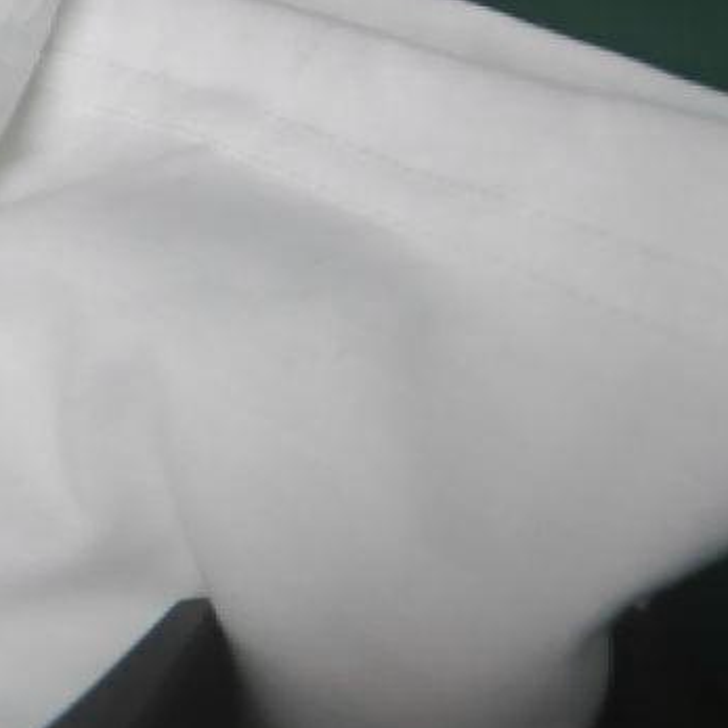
the move, not forward, that aims the claw at the T-shirt at (357,370)?
A: 5 mm left / 38 mm down
B: 5 mm left / 38 mm up
Answer:
B: 5 mm left / 38 mm up
